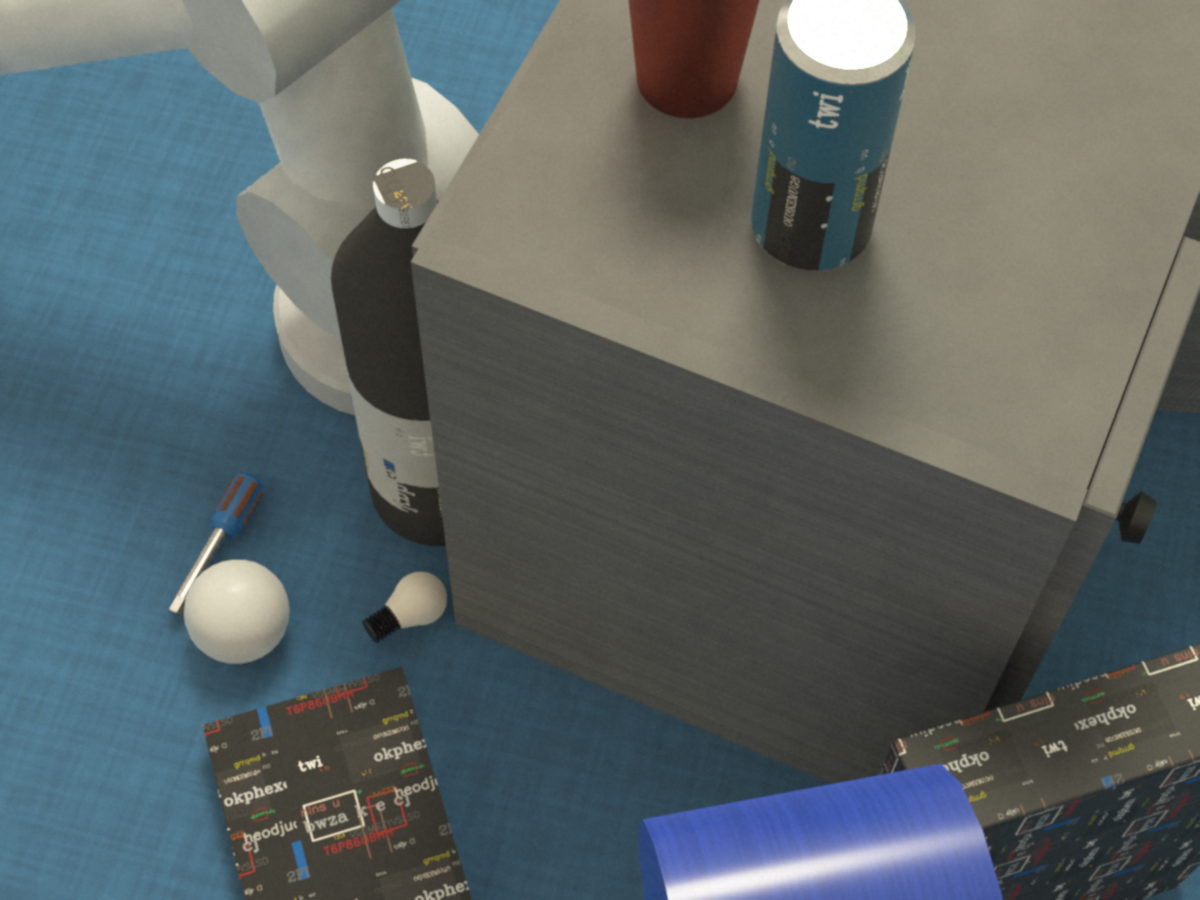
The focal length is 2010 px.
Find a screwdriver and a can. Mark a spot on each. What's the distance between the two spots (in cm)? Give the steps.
Screwdriver: pixel (223, 528), depth ≈ 121.8 cm
Can: pixel (829, 128), depth ≈ 78.0 cm
Gap across the image ≈ 36.0 cm
Depth gap = 121.8 − 78.0 = 43.8 cm
Straight-line distance = √(gap across the image² + depth gap²) = √(36.0² + 43.8²) = 56.7 cm
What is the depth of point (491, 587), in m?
1.136
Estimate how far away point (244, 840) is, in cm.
111.1
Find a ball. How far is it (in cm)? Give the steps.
Pixel: (236, 611)
Edges: (199, 648), (273, 574)
Size in the image = √((273 − 199)² + (648 − 574)²) = 105 px
True size ≈ 6.0 cm
Distance from the camera = focal length × true size / size in the image = 2010 × 6.0 / 105 = 114.9 cm
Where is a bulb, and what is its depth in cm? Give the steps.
Pixel: (408, 606)
Edges: (376, 642), (438, 580)
Size in the image = √((438 − 376)² + (642 − 580)²) = 88 px
True size ≈ 5.2 cm
Distance from the camera = focal length × true size / size in the image = 2010 × 5.2 / 88 = 118.8 cm
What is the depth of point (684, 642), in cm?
108.3
